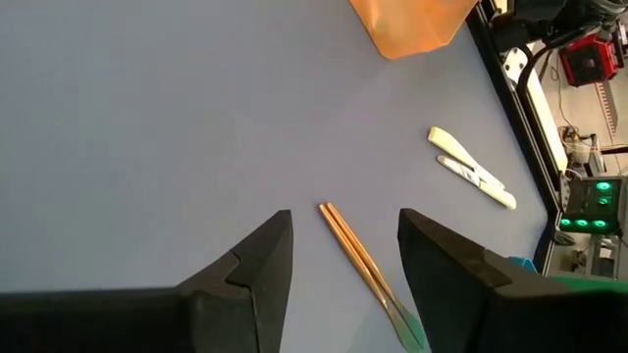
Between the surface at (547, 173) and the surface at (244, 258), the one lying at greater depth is the surface at (547, 173).
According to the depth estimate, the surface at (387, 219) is 0.336 meters from the camera.
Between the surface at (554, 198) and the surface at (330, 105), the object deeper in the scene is the surface at (554, 198).
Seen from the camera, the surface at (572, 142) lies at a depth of 3.766 meters.
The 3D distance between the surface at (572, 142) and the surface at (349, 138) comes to 4.657 meters.
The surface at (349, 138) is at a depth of 0.312 meters.
